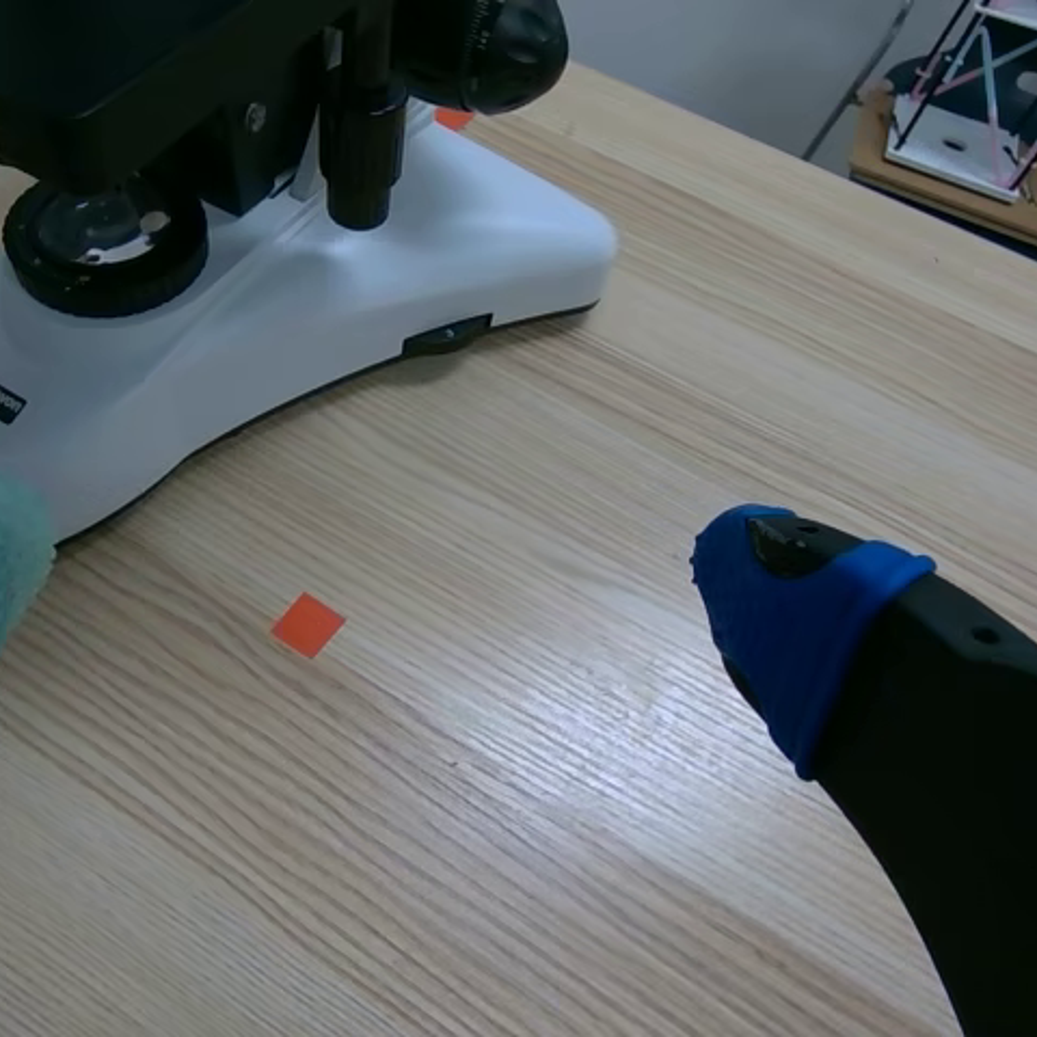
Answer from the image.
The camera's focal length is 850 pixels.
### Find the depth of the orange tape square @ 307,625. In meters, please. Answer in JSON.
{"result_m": 0.30}

